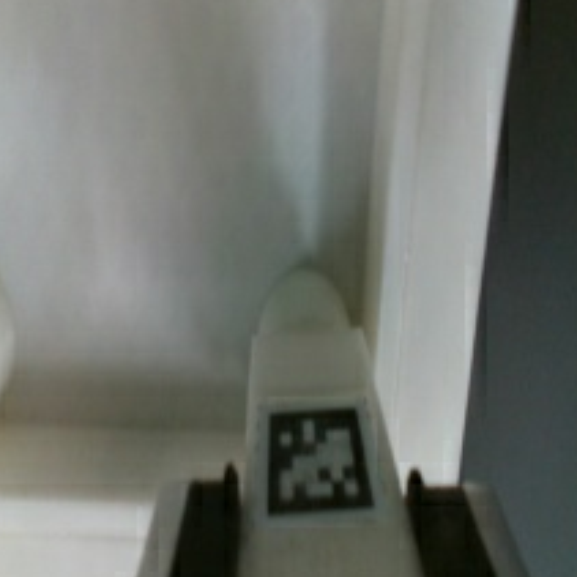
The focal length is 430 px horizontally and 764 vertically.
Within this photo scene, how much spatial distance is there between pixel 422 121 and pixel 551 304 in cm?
7.6

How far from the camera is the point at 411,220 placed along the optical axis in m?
0.116

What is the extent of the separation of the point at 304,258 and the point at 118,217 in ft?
0.203

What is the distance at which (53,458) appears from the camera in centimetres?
14.4

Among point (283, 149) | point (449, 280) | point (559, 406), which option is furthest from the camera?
point (559, 406)

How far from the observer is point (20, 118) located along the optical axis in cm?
13.7

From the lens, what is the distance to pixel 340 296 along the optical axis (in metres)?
0.146

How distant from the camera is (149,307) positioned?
14.9 centimetres

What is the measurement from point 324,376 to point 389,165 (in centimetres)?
4.0

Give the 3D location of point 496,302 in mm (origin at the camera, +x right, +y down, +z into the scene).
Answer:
(73, 3, 151)

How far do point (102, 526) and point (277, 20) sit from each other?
102 millimetres

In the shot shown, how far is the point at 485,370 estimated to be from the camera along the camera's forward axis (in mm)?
156

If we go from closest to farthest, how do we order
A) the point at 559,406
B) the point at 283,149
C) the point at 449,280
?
the point at 449,280 < the point at 283,149 < the point at 559,406

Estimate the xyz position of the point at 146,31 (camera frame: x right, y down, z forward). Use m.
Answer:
(-0.043, -0.044, 0.132)

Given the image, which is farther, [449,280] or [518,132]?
[518,132]

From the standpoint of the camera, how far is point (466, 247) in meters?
0.117

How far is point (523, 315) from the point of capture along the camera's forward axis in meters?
0.153

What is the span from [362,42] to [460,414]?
70 millimetres

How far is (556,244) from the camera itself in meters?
0.148

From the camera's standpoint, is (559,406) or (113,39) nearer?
(113,39)

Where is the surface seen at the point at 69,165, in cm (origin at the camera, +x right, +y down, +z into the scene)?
(-7.0, -2.2, 14.0)

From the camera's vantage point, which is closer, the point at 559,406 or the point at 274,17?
the point at 274,17

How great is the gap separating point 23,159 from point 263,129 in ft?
0.252
